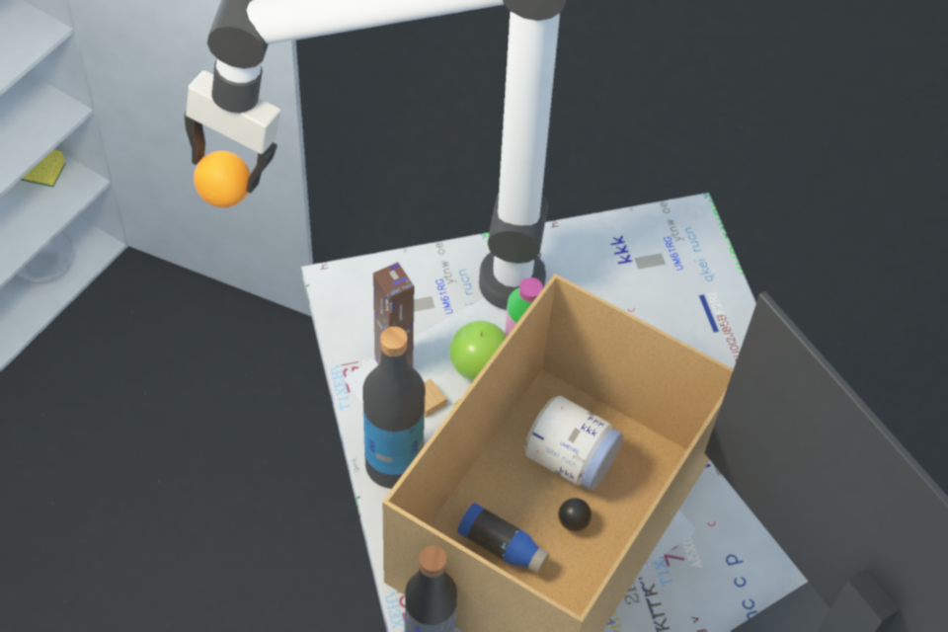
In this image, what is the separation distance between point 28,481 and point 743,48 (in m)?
1.934

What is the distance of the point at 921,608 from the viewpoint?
1581mm

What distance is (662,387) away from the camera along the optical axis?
195.5 centimetres

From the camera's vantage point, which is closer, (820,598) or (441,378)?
(820,598)

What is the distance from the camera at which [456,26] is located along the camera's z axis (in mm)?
3708

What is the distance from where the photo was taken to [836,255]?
3.373 m

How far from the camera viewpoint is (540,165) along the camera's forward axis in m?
1.922

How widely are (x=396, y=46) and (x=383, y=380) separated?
199.3cm

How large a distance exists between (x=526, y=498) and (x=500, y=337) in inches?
8.52

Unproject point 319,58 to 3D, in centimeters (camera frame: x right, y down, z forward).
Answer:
(-36.5, -60.7, 363.1)

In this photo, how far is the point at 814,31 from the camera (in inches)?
147.62

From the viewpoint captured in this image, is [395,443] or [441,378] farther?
[441,378]

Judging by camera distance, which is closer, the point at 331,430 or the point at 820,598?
the point at 820,598

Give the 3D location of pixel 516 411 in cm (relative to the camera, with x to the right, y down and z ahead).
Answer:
(5.7, 12.7, 205.2)

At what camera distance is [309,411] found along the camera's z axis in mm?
3099

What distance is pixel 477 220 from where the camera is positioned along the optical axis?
11.103ft

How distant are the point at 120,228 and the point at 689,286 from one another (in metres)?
1.507
